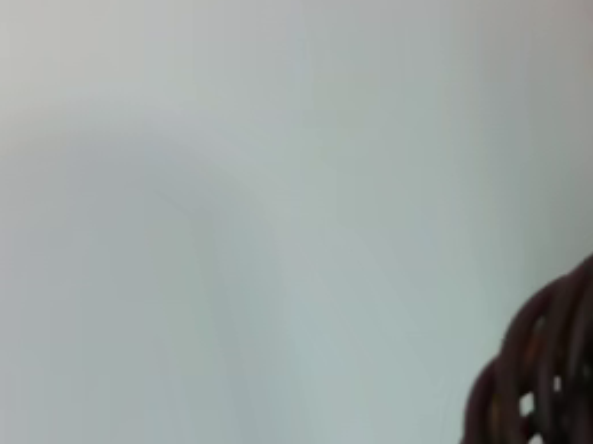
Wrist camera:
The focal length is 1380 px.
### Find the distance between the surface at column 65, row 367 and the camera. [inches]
10.5 in

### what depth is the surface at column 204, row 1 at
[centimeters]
28.8 cm

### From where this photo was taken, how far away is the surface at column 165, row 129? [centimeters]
28.0 cm

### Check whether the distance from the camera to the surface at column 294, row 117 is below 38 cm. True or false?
True

